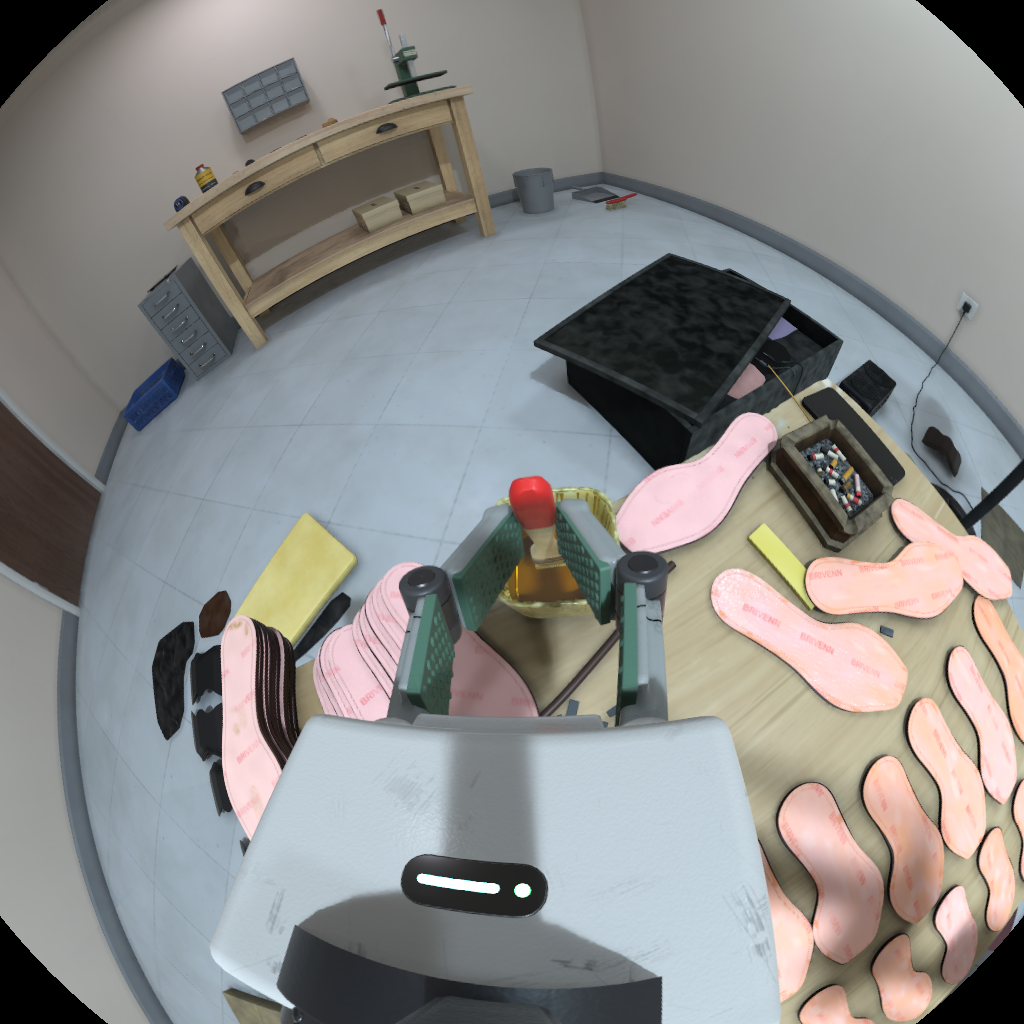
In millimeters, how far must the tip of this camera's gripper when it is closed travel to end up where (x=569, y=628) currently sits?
197

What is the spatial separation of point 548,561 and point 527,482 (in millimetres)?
125

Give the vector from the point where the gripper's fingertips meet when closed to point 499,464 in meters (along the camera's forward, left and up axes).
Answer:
(0.785, 0.041, 0.125)

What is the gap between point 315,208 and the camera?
1623mm

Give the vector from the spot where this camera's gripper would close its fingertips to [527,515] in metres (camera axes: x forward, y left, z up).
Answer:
(-0.014, 0.005, 0.010)

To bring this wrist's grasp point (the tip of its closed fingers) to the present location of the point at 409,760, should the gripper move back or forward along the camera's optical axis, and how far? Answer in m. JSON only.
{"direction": "back", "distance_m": 0.105}

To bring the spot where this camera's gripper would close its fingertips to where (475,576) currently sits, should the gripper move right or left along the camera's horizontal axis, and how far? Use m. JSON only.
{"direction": "left", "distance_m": 0.023}

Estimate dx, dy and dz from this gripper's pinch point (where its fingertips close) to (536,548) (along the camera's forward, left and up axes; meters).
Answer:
(0.052, -0.003, -0.009)

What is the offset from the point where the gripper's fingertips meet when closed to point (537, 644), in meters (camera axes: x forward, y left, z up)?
(0.168, -0.011, -0.103)

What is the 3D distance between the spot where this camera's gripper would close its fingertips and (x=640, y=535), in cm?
22.1

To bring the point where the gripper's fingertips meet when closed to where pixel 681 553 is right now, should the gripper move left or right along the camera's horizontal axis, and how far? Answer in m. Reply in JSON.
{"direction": "right", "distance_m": 0.148}

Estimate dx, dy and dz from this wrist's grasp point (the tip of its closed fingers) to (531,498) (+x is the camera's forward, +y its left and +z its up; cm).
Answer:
(-3.0, 0.4, 1.5)

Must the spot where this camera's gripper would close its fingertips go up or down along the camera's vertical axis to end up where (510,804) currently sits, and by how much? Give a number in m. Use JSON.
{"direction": "down", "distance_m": 0.030}

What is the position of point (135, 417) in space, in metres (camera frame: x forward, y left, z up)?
(1.551, 2.278, 0.572)

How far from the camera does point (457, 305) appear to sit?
1.389 m

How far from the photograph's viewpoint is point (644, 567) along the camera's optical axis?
0.357 feet

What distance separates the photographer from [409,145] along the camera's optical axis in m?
1.552

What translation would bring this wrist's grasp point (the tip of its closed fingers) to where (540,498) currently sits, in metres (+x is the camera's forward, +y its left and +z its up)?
(-0.029, 0.001, 0.015)
